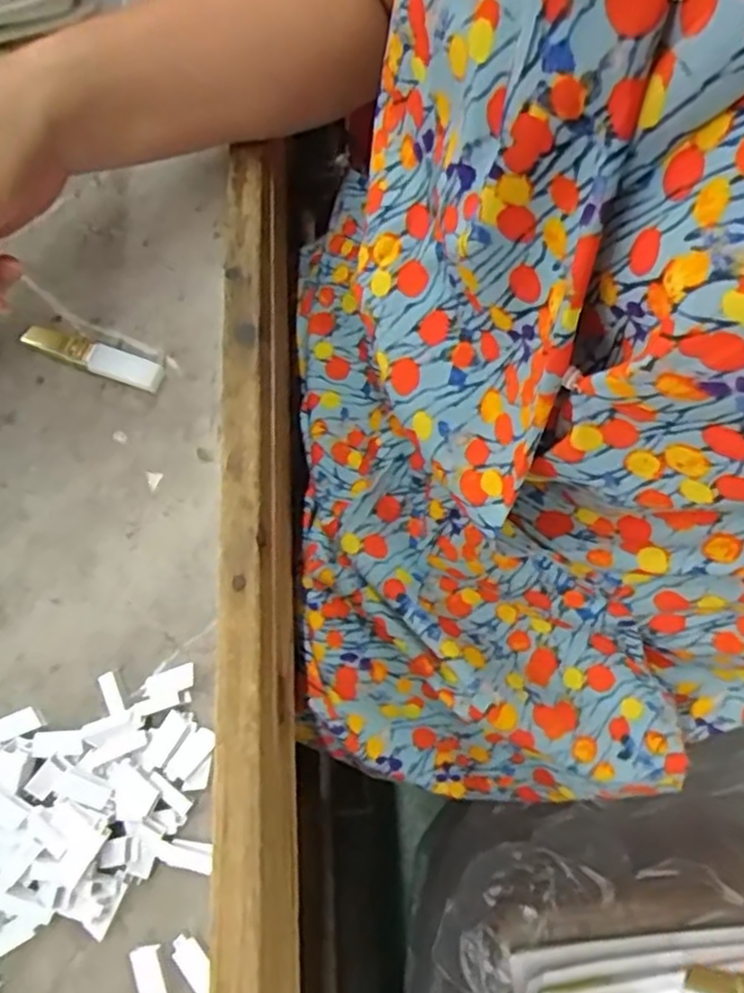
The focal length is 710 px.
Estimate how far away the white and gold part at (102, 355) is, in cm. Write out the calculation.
Edge pixels: (23, 332), (162, 381)
Real size ≈ 7.6 cm
Size in pixels = √((162 − 23)² + (381 − 332)²) = 147 px
Distance = focal length × real size ÷ size in pixels = 710 × 7.6 ÷ 147 = 36.7 cm
